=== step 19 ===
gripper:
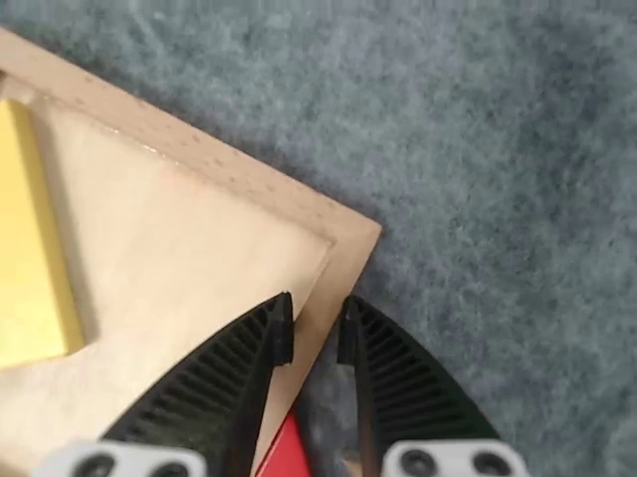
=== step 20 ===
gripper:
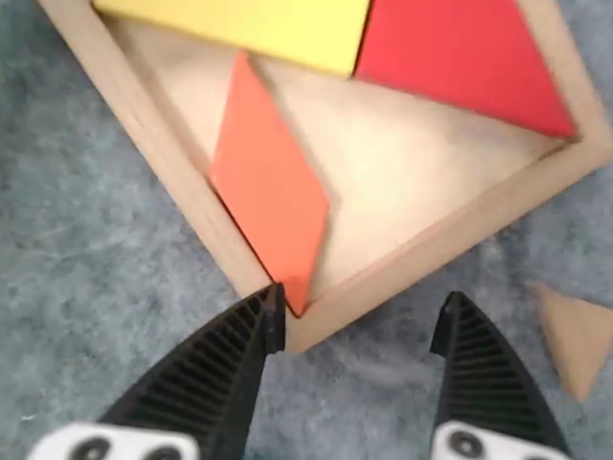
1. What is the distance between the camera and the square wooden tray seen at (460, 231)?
Around 13.2cm.
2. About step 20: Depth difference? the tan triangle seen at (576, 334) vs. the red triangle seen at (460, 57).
It's 2.2cm deeper.
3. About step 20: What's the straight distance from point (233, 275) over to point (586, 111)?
They're about 11.7cm apart.
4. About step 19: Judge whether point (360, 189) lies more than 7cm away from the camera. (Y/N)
Y
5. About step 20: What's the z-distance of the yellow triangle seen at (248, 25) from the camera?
The yellow triangle seen at (248, 25) sits about 11.9cm away.
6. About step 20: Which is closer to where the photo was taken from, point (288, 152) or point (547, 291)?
Looks like point (288, 152).
